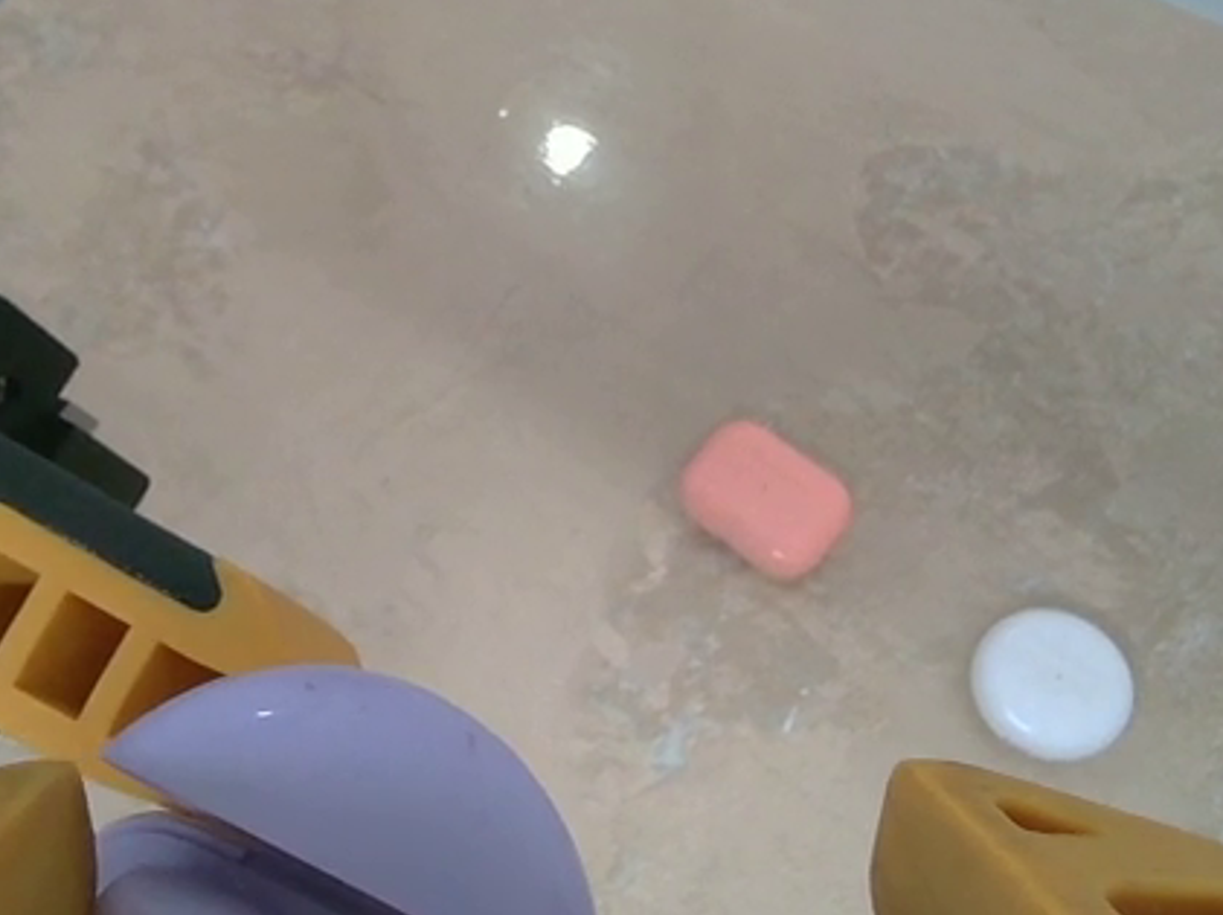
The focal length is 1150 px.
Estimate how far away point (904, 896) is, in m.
0.089
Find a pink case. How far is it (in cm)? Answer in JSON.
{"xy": [756, 495], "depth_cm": 42.1}
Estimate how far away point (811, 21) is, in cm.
54.0
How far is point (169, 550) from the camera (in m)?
0.119
